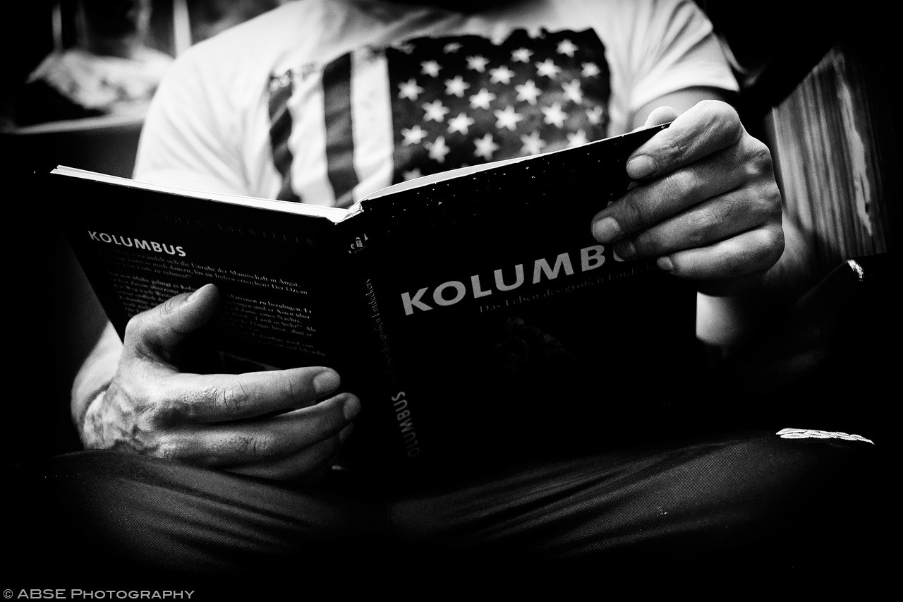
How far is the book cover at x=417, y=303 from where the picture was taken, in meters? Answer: Approx. 0.471 meters.
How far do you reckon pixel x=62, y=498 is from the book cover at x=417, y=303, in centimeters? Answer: Approx. 23.9 centimeters.
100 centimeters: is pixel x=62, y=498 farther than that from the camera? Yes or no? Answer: No.
